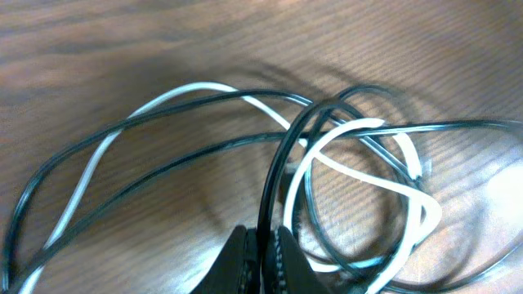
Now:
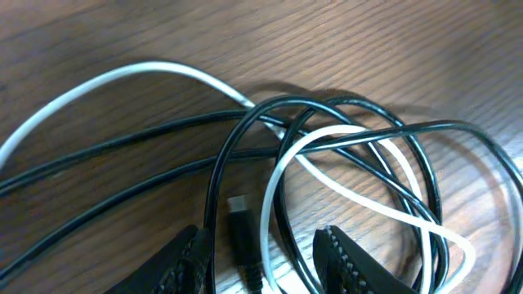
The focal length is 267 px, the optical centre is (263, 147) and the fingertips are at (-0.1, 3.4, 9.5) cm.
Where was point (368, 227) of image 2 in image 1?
[362, 196]
